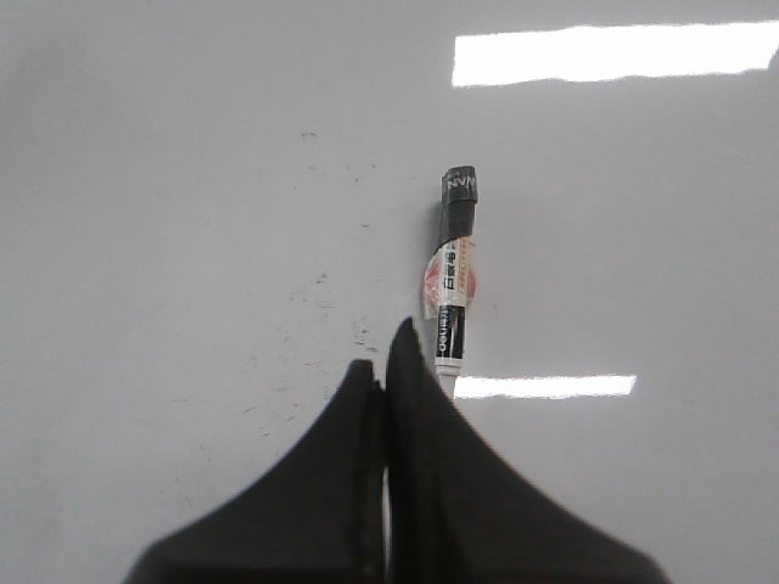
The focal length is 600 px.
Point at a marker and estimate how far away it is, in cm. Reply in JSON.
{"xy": [458, 183], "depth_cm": 33.2}
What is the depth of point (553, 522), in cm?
6.7
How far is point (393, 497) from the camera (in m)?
0.105
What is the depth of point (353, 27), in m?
0.387
